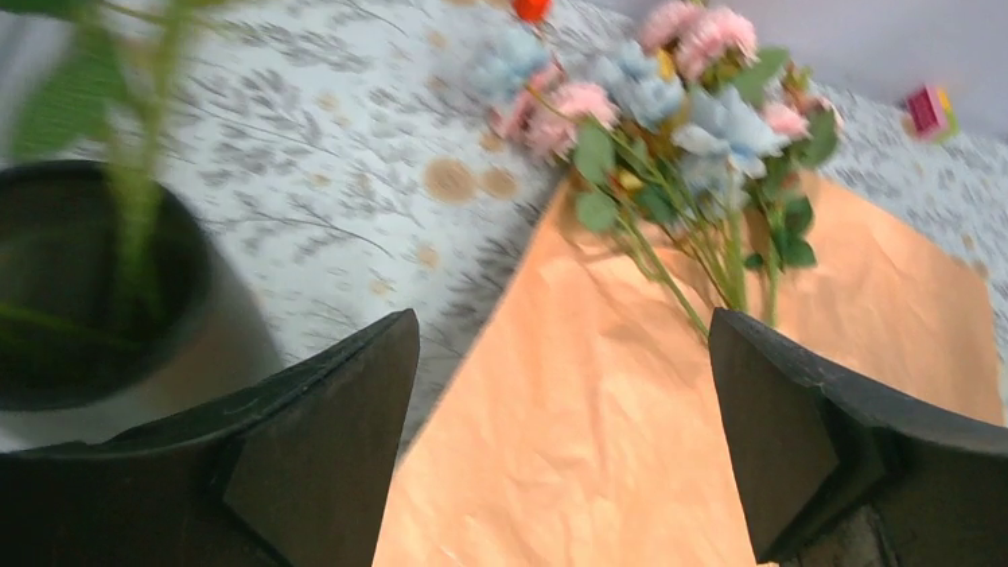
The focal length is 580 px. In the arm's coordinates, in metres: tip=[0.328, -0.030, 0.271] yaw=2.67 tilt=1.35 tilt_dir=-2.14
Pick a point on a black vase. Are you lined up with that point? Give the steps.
Black vase: at (89, 375)
Where the gripper would land if lowered vertically: (424, 432)
Offset right in the image: about -0.111 m
Offset up in the image: about -0.014 m (measured in the arm's xy plane; from this camera angle, the point appears above the landing spot)
Image right, in the arm's axes = (cos(yaw), sin(yaw)) = (cos(2.67), sin(2.67)) = (-0.891, 0.454)
Image up, in the arm's axes = (-sin(yaw), cos(yaw)) = (-0.454, -0.891)
Move = offset right * image right + offset up * image up = -0.111 * (-0.891, 0.454) + (-0.014) * (-0.454, -0.891) = (0.105, -0.038) m
Goal = tip + move = (0.328, -0.030) + (0.105, -0.038) = (0.433, -0.068) m
Distance to move = sqrt(0.105^2 + (-0.038)^2) = 0.112 m
Lined up (within 0.02 m)? 0.112 >= 0.02, so no
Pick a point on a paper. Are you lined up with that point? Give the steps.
Paper: at (564, 469)
Where the gripper would land if lowered vertically: (424, 432)
Offset right in the image: about 0.099 m
Offset up in the image: about -0.011 m
Image right, in the arm's axes = (cos(yaw), sin(yaw)) = (cos(2.67), sin(2.67)) = (-0.891, 0.454)
Image up, in the arm's axes = (-sin(yaw), cos(yaw)) = (-0.454, -0.891)
Move = offset right * image right + offset up * image up = 0.099 * (-0.891, 0.454) + (-0.011) * (-0.454, -0.891) = (-0.083, 0.055) m
Goal = tip + move = (0.328, -0.030) + (-0.083, 0.055) = (0.245, 0.025) m
Distance to move = sqrt((-0.083)^2 + 0.055^2) = 0.100 m
Lined up (within 0.02 m)? 0.100 >= 0.02, so no
